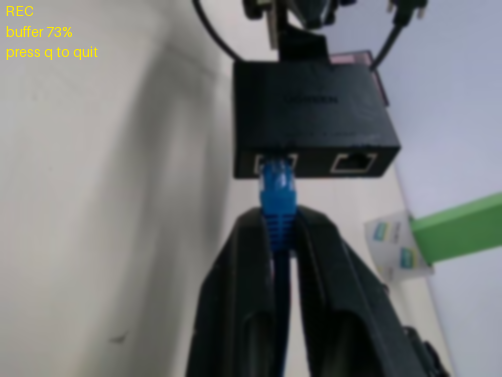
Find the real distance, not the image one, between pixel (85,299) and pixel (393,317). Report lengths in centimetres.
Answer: roughly 10.2 centimetres
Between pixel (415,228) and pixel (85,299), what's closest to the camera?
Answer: pixel (85,299)
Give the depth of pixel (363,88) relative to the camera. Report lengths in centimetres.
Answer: roughly 12.8 centimetres
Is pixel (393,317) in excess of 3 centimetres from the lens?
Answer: yes
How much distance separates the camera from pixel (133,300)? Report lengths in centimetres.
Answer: roughly 12.5 centimetres
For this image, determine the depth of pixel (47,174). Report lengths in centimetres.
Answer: roughly 11.8 centimetres
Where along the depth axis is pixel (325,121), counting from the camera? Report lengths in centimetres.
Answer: roughly 11.7 centimetres
